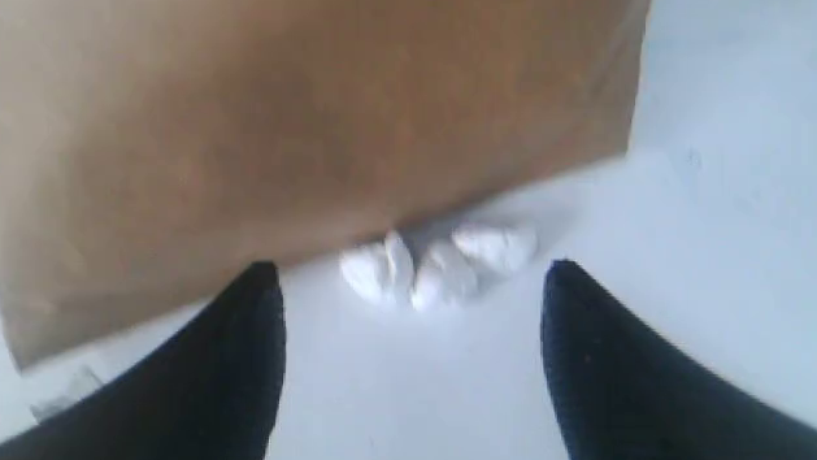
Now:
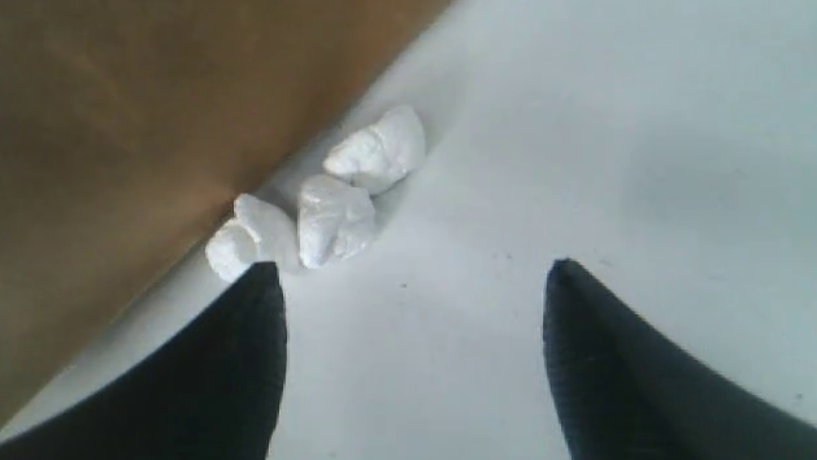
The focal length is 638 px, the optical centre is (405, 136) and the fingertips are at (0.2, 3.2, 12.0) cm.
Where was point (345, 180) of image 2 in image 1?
[465, 257]
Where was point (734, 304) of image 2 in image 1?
out of view
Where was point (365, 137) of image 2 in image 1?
[498, 235]
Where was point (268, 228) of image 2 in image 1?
[402, 266]
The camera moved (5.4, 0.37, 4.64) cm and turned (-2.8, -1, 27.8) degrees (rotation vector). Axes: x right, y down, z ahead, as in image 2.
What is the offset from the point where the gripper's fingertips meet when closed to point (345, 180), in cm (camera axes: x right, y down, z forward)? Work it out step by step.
In image 1: (465, 257)
Lens distortion: small
With the camera's turn undone = (465, 257) rotated by (2.8, 1, -27.8) degrees = (517, 182)
Parallax in x = 517 − 345 = 172 px
Pixels from centre = 517 − 405 = 112 px
Depth = (focal length × move right − pixels from centre × move ahead) ÷ parallax = (638 × 5.4 − 112 × 4.64) ÷ 172 = (3445.2 − 519.68) ÷ 172 = 2925.52 ÷ 172 = 17.0 cm
Right of the camera = (x − centre x) × depth ÷ focal length = (345 − 405) × 17.0 ÷ 638 = -1.6 cm
Down from the camera = (y − centre y) × depth ÷ focal length = (180 − 136) × 17.0 ÷ 638 = 1.2 cm
From the fingertips = (right, down, depth) − fingertips = (-1.6, 1.2, 17.0) − (0.2, 3.2, 12.0) = (-1.8, -2.0, 5.0) cm
If I closed now, would that point be between the fingertips? no
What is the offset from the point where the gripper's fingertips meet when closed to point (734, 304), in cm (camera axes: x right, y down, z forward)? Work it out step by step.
In image 1: out of view, so can't triangulate
Depth ≈ 14.1 cm
Right of the camera = (x − centre x) × depth ÷ focal length = (734 − 405) × 14.1 ÷ 638 = 7.3 cm
Down from the camera = (y − centre y) × depth ÷ focal length = (304 − 136) × 14.1 ÷ 638 = 3.7 cm
From the fingertips = (right, down, depth) − fingertips = (7.3, 3.7, 14.1) − (0.2, 3.2, 12.0) = (7.1, 0.5, 2.1) cm
If I closed now, would that point be between the fingertips? no
